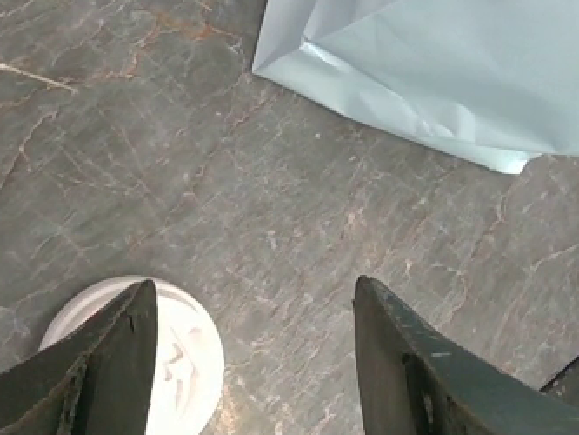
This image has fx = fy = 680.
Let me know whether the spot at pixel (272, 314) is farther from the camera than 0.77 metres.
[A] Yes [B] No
[B]
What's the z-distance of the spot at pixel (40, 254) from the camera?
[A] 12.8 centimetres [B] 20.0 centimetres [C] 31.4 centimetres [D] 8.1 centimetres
[C]
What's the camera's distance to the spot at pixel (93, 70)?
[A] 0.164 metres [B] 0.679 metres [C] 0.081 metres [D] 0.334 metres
[D]
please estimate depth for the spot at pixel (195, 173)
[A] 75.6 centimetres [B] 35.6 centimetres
[B]
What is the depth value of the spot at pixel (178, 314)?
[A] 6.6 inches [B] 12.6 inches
[B]
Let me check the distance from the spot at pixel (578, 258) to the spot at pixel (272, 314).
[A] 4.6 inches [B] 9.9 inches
[B]
